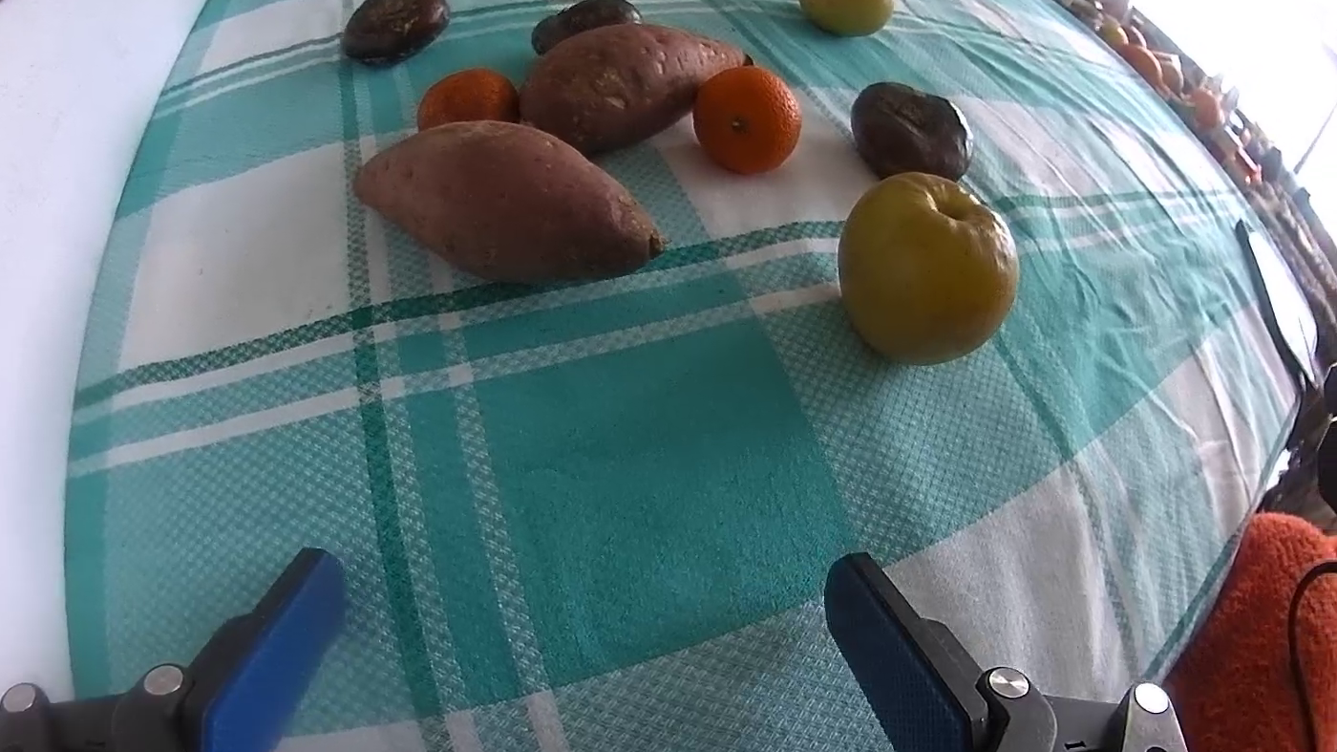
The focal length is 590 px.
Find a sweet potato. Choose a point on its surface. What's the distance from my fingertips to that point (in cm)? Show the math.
Where the fingertips would meet: pixel (580, 542), depth: about 13.1 cm
Sweet potato: pixel (505, 202), depth: about 12.7 cm
Forward = object depth - fingertip depth = 12.7 - 13.1 = -0.4 cm
Right of the fingertips: about -1.7 cm
Down from the fingertips: about -7.7 cm
Straight-line distance = sqrt(forward^2 + right^2 + down^2) = sqrt((-0.4)^2 + (-1.7)^2 + (-7.7)^2) = 7.9 cm
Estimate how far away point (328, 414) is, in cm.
12.9
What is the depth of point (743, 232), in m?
0.164
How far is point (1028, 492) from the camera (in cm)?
12.4
